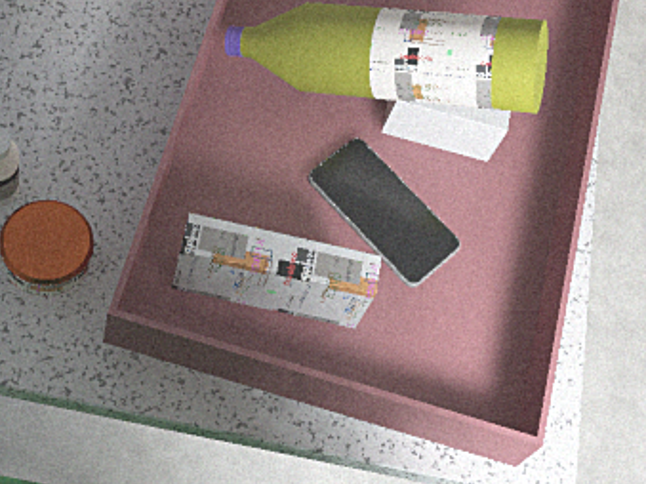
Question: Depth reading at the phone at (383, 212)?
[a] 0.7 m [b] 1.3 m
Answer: [b] 1.3 m

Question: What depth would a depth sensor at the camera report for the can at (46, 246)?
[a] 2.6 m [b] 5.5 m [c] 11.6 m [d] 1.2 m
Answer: [d] 1.2 m

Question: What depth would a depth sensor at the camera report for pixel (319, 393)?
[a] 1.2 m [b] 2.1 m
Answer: [a] 1.2 m

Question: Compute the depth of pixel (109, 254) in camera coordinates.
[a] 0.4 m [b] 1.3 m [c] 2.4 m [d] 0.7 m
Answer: [b] 1.3 m

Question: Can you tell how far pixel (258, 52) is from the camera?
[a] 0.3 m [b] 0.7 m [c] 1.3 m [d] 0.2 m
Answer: [c] 1.3 m

